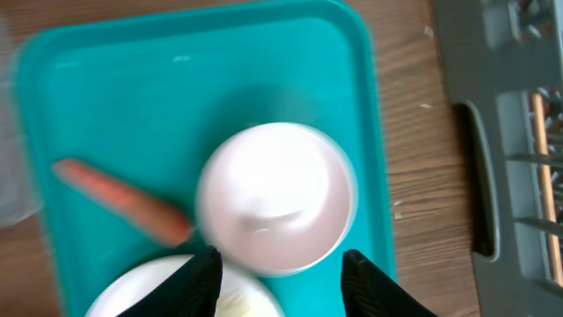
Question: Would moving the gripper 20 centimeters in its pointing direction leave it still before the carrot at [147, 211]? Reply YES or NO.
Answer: NO.

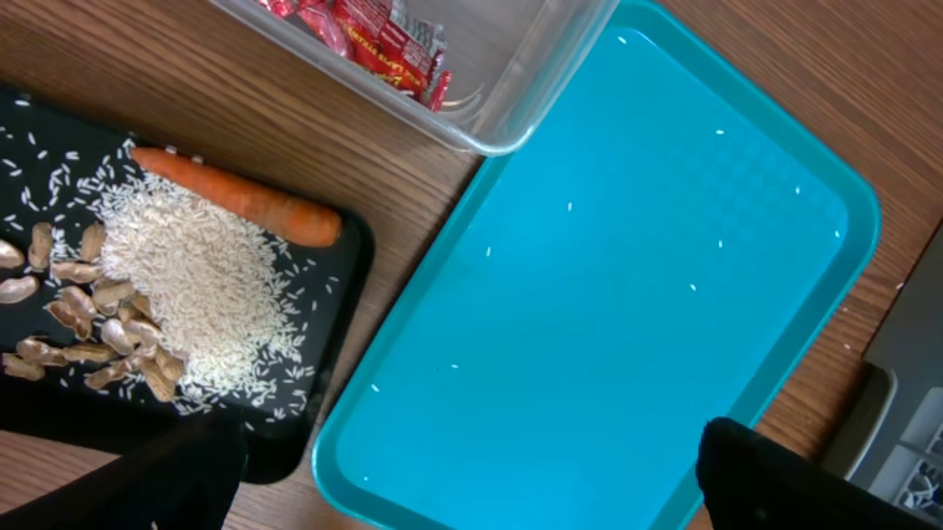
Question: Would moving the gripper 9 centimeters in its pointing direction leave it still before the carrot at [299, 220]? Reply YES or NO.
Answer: YES.

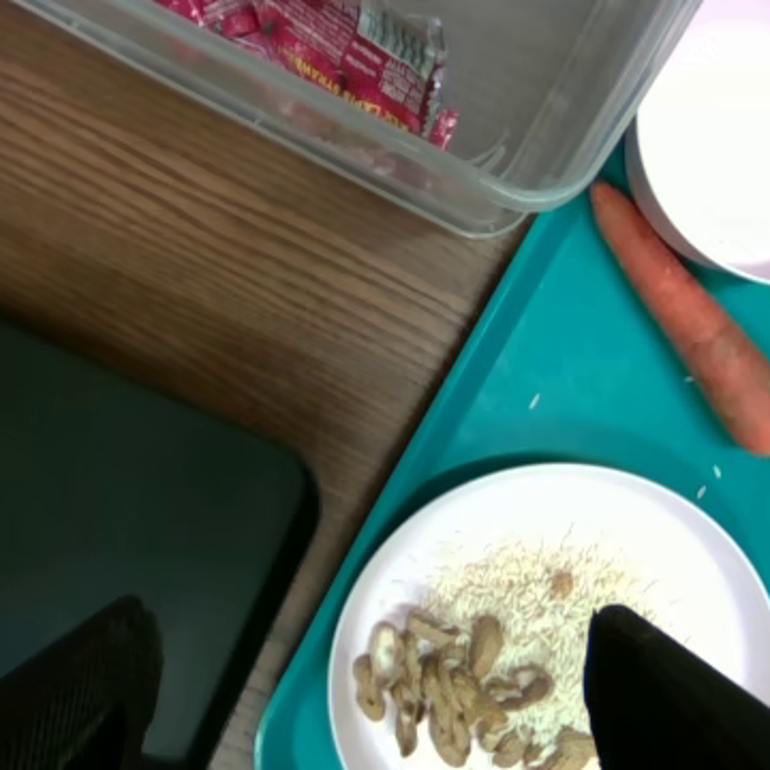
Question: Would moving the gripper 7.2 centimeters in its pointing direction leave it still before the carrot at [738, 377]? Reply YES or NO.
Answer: YES.

